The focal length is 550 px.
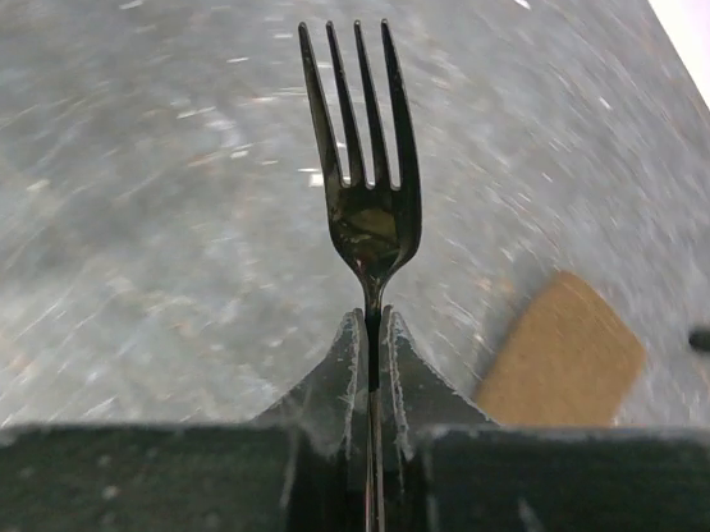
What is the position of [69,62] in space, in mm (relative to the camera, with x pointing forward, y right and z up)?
(260, -131, 94)

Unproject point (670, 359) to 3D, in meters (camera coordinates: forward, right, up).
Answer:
(0.376, 0.222, -0.066)

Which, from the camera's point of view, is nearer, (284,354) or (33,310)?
(33,310)

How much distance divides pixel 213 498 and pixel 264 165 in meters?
0.265

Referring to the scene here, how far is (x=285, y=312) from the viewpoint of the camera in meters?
0.274

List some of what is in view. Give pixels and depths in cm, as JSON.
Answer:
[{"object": "case", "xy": [563, 352], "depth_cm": 30.4}, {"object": "black fork", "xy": [361, 196], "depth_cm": 14.1}]

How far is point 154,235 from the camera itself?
0.258 m

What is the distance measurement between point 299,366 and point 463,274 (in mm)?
112

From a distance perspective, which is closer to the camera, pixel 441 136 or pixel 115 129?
pixel 115 129

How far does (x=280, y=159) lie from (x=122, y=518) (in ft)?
0.885

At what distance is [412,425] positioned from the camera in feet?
0.248

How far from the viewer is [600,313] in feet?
1.014

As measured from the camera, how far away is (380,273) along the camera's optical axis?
0.449 ft

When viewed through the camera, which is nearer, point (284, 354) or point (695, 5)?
point (284, 354)

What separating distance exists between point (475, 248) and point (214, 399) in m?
0.171

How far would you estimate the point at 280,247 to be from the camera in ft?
0.921

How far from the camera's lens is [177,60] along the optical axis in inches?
11.04

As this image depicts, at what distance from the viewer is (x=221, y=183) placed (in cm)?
27.6
